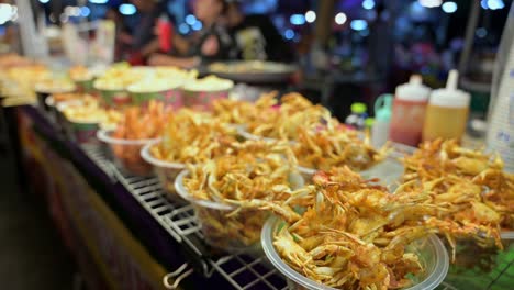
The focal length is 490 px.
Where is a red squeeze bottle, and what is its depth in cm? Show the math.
Position in the image: (409, 112)
Opposite edges: (403, 143), (416, 75)
Size in pixels = √((416 − 403)² + (143 − 75)²) = 69 px
True size ≈ 16.4 cm
Distance = focal length × true size ÷ size in pixels = 490 × 16.4 ÷ 69 = 116.5 cm
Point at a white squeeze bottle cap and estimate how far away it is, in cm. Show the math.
Position in the image: (450, 93)
Opposite edges: (433, 104), (461, 90)
Size in pixels = √((461 − 433)² + (104 − 90)²) = 31 px
True size ≈ 7.0 cm
Distance = focal length × true size ÷ size in pixels = 490 × 7.0 ÷ 31 = 110.6 cm
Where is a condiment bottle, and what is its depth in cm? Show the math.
Position in the image: (447, 111)
Opposite edges: (438, 137), (458, 73)
Size in pixels = √((458 − 438)² + (137 − 73)²) = 67 px
True size ≈ 15.0 cm
Distance = focal length × true size ÷ size in pixels = 490 × 15.0 ÷ 67 = 109.7 cm
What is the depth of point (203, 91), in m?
1.30
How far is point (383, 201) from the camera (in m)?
0.71
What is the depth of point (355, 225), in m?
0.71
